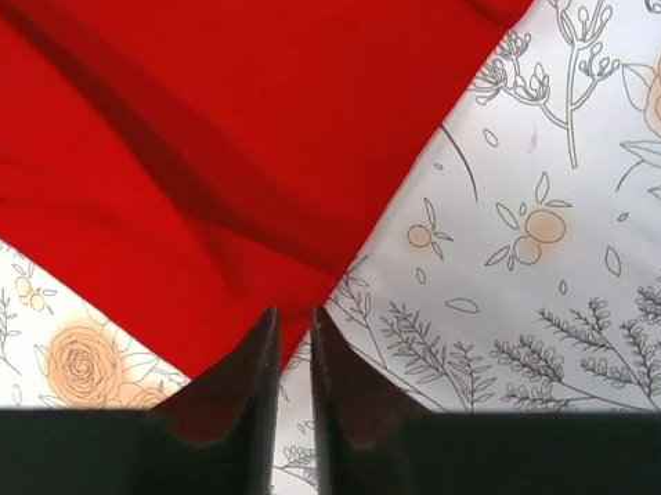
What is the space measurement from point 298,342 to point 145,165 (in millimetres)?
94

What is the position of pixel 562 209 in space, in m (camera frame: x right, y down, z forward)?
(0.078, -0.013, 0.187)

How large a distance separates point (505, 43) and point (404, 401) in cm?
14.3

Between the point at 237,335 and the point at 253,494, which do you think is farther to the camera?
the point at 237,335

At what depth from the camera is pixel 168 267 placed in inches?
8.68

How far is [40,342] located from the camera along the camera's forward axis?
9.68 inches

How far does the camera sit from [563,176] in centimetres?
18.5

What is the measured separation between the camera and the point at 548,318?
192mm

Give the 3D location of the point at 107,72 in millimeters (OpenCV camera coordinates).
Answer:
(-92, -72, 217)

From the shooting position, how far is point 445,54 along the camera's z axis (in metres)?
0.19

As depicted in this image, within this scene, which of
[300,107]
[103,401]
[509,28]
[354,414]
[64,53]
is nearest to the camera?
[354,414]

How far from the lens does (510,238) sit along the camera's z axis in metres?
0.19

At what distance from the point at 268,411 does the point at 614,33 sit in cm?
15.8

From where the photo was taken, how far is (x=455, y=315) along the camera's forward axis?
0.654ft

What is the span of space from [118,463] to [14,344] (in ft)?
0.85

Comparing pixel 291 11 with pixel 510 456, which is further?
pixel 291 11

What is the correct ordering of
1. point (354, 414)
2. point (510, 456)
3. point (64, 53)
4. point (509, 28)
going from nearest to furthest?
1. point (510, 456)
2. point (354, 414)
3. point (509, 28)
4. point (64, 53)

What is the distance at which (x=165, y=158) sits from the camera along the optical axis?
0.21m

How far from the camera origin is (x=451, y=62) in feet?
0.61

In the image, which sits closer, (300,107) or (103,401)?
(300,107)

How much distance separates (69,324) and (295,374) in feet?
0.36

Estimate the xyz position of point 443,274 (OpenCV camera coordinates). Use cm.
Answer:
(4.0, 1.0, 19.9)
